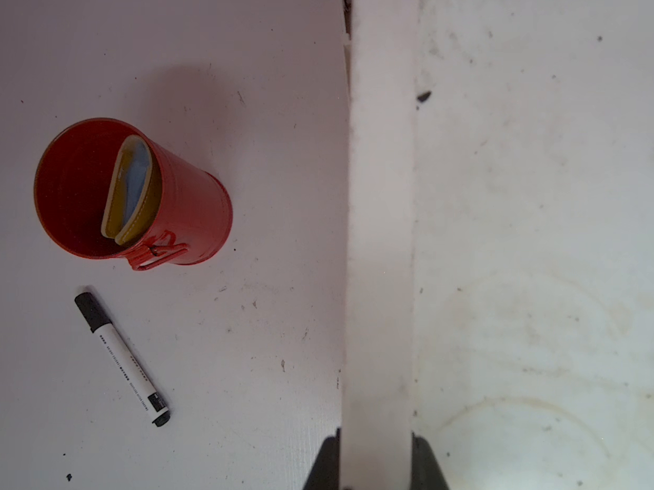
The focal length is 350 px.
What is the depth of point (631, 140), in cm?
10.6
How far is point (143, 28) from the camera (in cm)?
37.2
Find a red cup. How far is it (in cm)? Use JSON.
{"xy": [184, 236], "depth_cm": 28.5}
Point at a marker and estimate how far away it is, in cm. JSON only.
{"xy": [100, 323], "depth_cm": 35.1}
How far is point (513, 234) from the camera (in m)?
0.11
